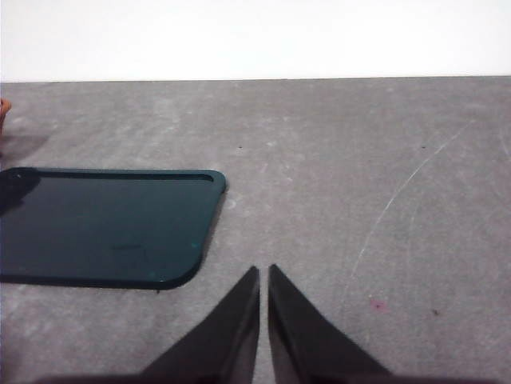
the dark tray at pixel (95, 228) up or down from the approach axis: down
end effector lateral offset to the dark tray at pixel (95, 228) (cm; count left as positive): +15.3
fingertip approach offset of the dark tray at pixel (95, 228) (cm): 19.2
